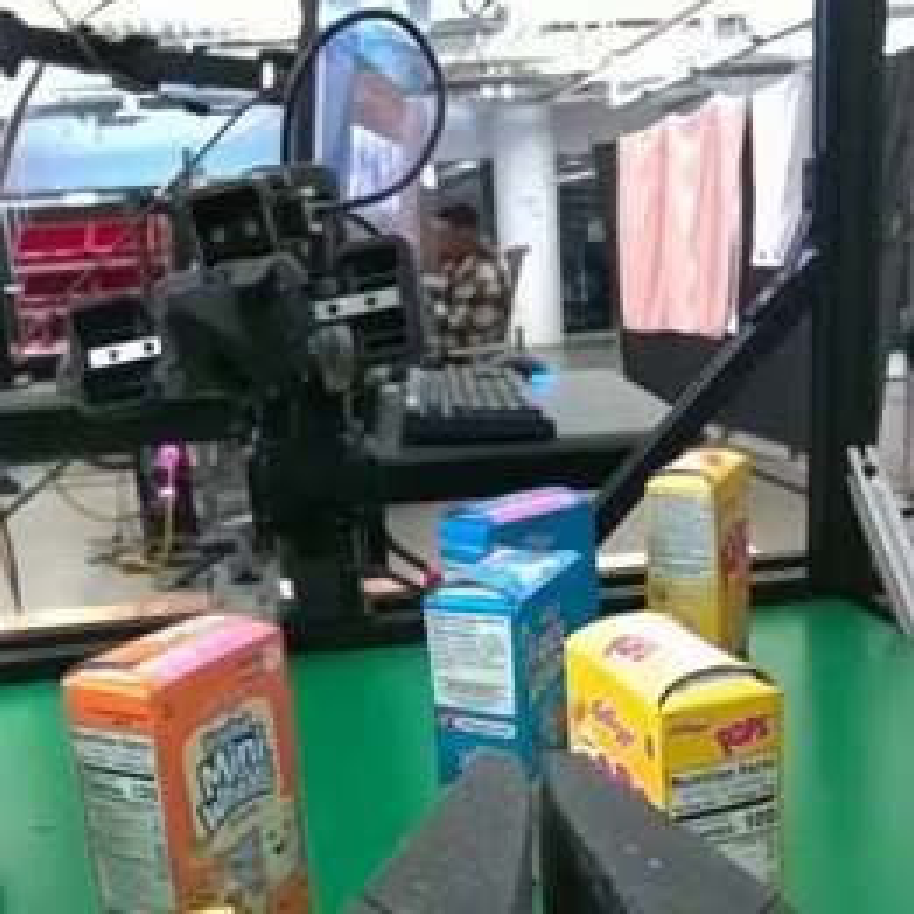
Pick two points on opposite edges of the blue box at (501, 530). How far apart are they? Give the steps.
Real size ≈ 8.0 cm
Edge pixels: (438, 537), (592, 522)
Apparent size = √((592 − 438)² + (537 − 522)²) = 155 px
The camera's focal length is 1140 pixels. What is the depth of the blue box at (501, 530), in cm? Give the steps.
Distance = focal length × real size / apparent size = 1140 × 8.0 / 155 = 58.8 cm
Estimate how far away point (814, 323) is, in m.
0.75
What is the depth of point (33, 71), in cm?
117.6
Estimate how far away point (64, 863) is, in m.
0.51
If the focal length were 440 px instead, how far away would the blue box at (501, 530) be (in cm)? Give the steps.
Distance = focal length × real size / apparent size = 440 × 8.0 / 155 = 22.7 cm
